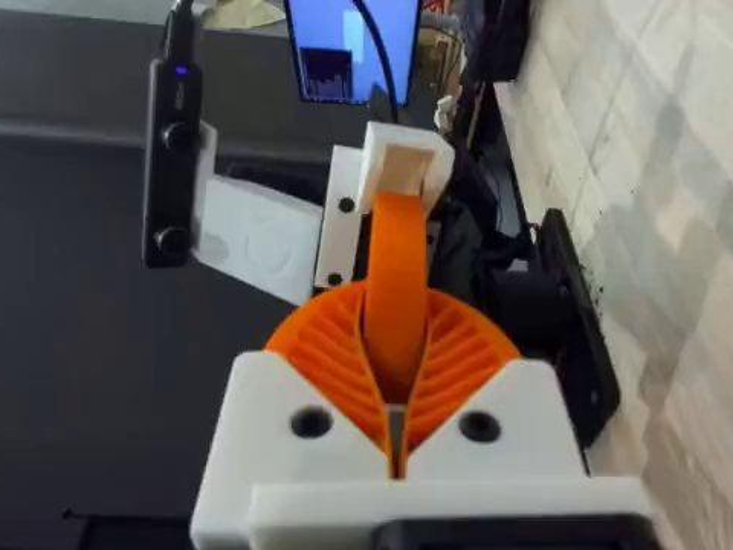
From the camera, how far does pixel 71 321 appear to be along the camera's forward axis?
7.703 feet

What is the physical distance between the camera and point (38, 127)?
308.7cm

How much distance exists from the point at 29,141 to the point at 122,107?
21.41 inches

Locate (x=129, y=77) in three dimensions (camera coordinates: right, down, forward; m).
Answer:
(-1.277, -1.066, 3.013)

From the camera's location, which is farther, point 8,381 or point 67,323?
point 67,323

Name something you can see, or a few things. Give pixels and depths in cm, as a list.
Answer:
- lit blue monitor [353,51]: 157.4 cm

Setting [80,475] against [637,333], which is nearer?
[637,333]

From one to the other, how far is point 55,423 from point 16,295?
0.707 m

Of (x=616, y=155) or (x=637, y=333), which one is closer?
(x=637, y=333)

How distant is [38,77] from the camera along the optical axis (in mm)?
2984

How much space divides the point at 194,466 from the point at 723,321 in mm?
1962

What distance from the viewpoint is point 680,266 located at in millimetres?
302

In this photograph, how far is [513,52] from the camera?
25.60 inches

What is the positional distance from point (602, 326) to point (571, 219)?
0.113 metres

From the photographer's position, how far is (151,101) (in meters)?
0.321

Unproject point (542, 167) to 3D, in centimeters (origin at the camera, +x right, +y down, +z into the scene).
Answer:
(17.7, -10.8, 55.5)

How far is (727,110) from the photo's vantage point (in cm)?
27.2

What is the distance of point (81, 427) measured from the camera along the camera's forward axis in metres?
2.022
